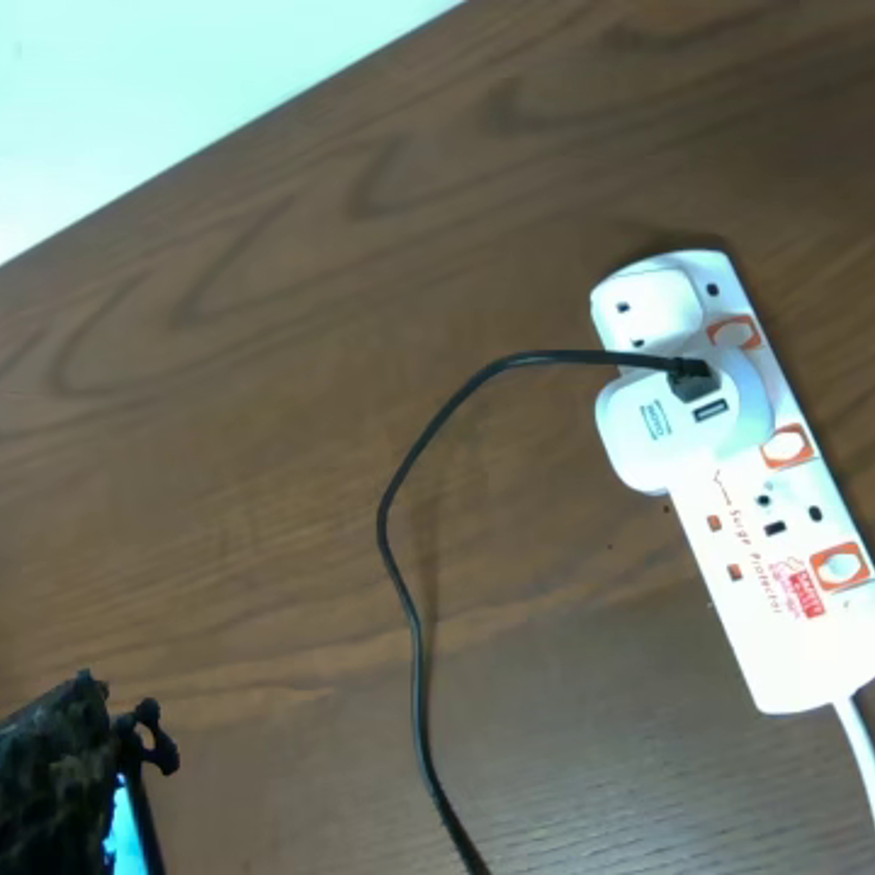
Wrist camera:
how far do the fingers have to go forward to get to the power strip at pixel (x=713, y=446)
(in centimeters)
21.9 centimeters along the approach axis.
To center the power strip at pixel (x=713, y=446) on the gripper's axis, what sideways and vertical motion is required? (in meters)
Move 0.093 meters to the right and 0.067 meters down.
